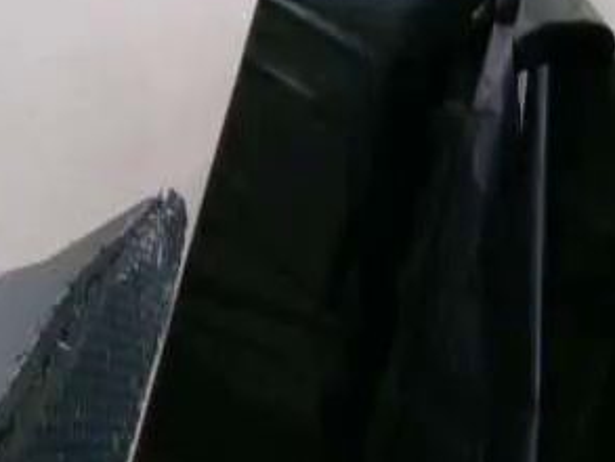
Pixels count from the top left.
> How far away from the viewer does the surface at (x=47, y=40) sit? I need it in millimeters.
612 mm
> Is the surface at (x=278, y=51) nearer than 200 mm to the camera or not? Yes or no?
no
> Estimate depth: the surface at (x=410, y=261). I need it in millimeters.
436 mm
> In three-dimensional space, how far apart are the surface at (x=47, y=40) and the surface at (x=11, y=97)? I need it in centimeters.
4.8 cm
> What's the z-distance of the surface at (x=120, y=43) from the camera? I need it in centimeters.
58.6 cm
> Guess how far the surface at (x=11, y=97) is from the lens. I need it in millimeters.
615 mm
